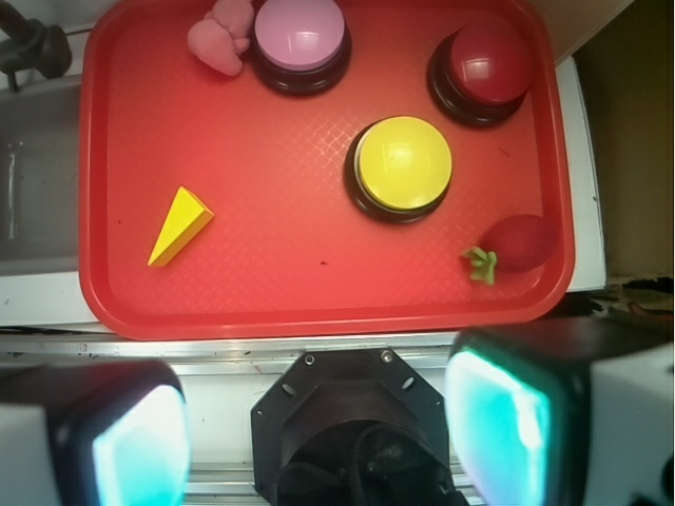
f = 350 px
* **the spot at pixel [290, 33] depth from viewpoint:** 274 mm
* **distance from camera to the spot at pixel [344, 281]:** 293 mm
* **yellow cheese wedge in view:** Y
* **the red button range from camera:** 269 mm
